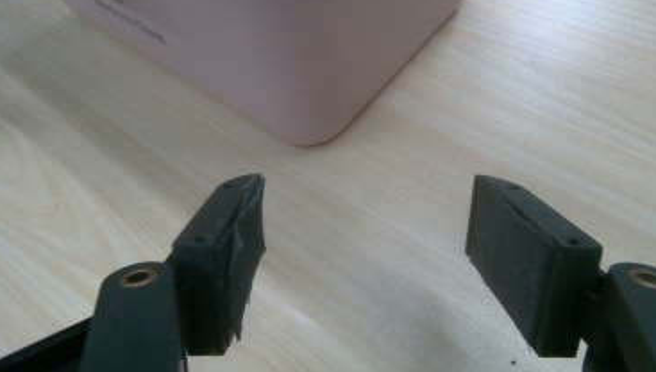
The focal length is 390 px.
Q1. In this picture, how far from the camera is the box located at (294, 34), in centimeters? Leave out the unit.
A1. 12.1

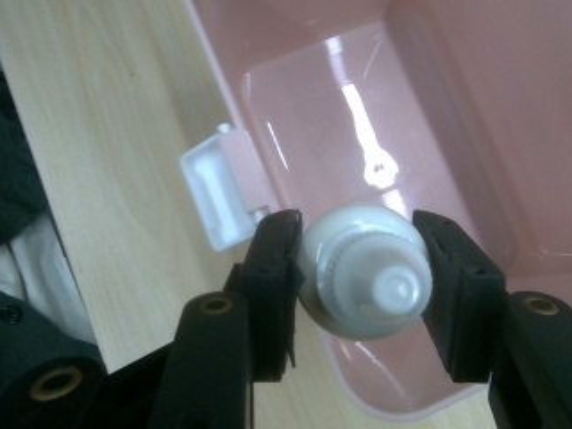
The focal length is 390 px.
Q2. In this picture, how far from the camera is pixel (487, 310), in centimeters? Leave out the unit.
A2. 7.0

